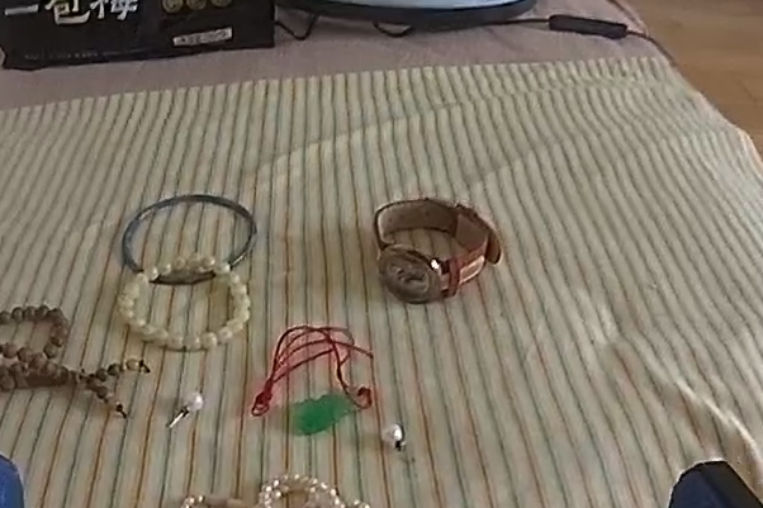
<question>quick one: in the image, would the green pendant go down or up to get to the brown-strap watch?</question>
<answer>up</answer>
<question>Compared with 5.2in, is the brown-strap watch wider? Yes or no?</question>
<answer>No.</answer>
